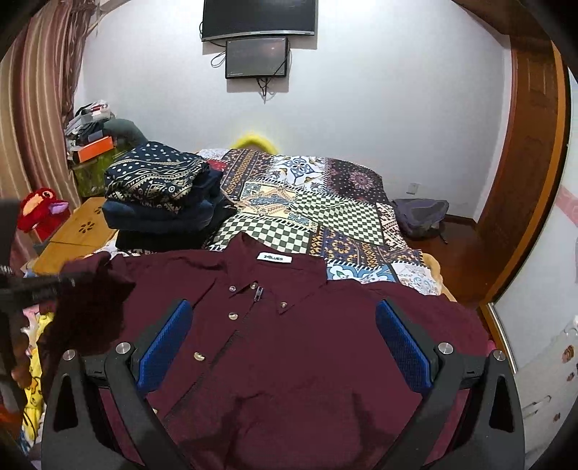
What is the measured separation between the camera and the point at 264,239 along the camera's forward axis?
0.46 m

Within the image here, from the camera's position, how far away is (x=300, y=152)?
1.50 metres

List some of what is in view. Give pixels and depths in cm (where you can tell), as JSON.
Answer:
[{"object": "patchwork bedspread", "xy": [325, 203], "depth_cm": 67.3}, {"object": "low wooden table", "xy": [76, 231]}, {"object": "backpack", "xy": [419, 217], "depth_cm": 133.9}, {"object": "sleeve", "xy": [90, 304]}, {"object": "maroon button-up shirt", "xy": [289, 282], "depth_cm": 37.2}, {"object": "red plush toy", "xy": [40, 210]}]

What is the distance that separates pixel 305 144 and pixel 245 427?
5.148 ft

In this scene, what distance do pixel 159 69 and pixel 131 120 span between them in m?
0.49

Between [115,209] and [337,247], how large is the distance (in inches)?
19.26

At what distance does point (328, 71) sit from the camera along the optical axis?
44.29 inches

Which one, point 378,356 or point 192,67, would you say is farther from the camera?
point 192,67

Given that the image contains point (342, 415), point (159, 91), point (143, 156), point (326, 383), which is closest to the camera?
point (342, 415)

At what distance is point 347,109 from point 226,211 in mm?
1243

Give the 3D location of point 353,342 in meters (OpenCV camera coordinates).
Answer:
(0.085, 0.122, 0.235)

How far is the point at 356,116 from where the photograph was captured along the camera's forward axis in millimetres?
1297

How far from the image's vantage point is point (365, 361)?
20.5 centimetres

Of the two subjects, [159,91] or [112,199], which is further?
[159,91]

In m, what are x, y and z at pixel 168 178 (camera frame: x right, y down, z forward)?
(-0.211, -0.113, 0.367)

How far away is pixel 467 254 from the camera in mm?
1302

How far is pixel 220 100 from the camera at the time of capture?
1294 millimetres

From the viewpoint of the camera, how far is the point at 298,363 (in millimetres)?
223
